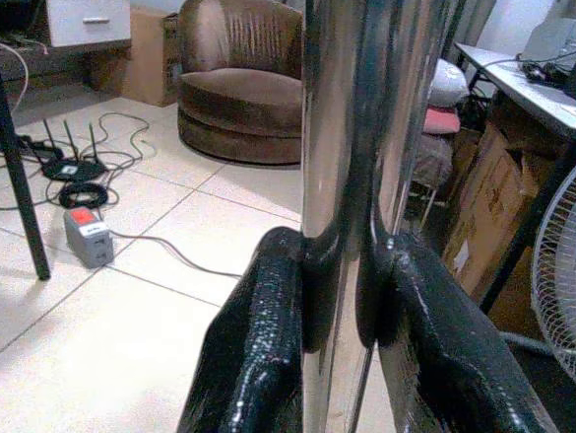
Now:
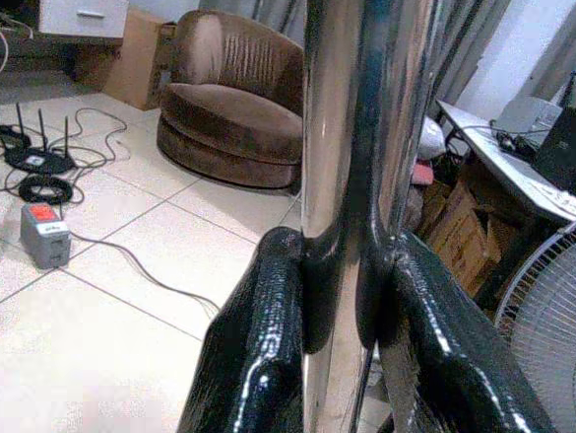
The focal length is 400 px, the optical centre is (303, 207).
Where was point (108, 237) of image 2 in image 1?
[147, 231]
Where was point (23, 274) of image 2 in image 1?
[74, 275]
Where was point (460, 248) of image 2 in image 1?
[496, 190]
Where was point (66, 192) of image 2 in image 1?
[102, 195]
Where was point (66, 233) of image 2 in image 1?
[106, 232]
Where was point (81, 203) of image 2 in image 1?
[117, 203]
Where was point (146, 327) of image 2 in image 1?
[193, 311]
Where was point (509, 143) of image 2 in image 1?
[537, 72]
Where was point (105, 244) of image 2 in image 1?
[145, 238]
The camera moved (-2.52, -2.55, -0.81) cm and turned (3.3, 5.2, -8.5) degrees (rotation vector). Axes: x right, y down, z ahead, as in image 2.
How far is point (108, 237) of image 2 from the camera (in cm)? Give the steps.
Match in image 1: (147, 231)
Lens distortion: small
Corrected for the turn = (147, 231) rotated by (-3.3, -5.2, 8.5) degrees = (99, 228)
Shift in x = 99 − 108 = -9 px, too small to triangulate
Depth ≈ 125.0 cm
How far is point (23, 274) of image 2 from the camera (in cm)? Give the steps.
Match in image 1: (74, 275)
Lens distortion: small
Corrected for the turn = (74, 275) rotated by (-3.3, -5.2, 8.5) degrees = (11, 264)
Shift in x = 11 − 23 = -12 px
Pixels from centre = 11 − 303 = -292 px
Depth = (focal length × move right − pixels from centre × move ahead) ÷ shift = (400 × (-2.52) − (-292) × (-0.81)) ÷ (-12) = (-1008 − 236.52) ÷ (-12) = -1244.52 ÷ (-12) = 103.7 cm
